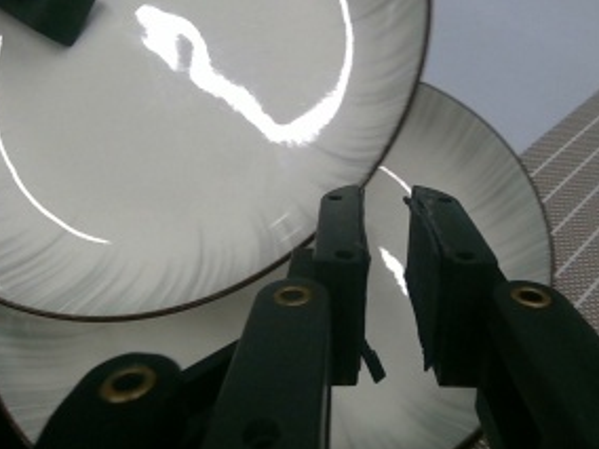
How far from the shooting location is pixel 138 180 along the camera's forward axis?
0.164m

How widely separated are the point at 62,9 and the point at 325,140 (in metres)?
0.105

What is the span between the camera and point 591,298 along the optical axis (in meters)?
0.165

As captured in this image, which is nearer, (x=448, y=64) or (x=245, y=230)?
(x=245, y=230)

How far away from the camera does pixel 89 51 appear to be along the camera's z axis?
0.178 metres

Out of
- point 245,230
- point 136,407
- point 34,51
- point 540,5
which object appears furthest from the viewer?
point 540,5

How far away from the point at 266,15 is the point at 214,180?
61 mm

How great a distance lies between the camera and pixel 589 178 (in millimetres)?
201

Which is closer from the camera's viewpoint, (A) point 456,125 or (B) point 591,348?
(B) point 591,348

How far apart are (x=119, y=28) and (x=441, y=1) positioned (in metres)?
0.226

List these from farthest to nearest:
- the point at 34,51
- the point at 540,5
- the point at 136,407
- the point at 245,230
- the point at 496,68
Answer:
the point at 540,5
the point at 496,68
the point at 34,51
the point at 245,230
the point at 136,407

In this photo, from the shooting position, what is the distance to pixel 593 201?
0.193 m

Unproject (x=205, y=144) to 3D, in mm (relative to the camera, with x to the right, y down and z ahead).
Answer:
(-32, -28, 164)

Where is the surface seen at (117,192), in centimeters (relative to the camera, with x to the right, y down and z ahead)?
(-6.1, -1.1, 16.3)

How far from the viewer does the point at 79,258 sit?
149mm

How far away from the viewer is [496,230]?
0.160m

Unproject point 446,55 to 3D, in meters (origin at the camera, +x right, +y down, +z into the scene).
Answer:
(0.089, -0.102, 0.266)

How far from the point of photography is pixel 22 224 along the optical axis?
0.158 meters

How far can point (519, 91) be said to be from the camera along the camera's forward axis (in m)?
0.242

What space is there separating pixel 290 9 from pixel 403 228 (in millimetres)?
93

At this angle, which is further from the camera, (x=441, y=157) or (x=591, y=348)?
(x=441, y=157)

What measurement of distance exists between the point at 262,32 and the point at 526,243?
4.59 inches

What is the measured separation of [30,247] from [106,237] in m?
0.022
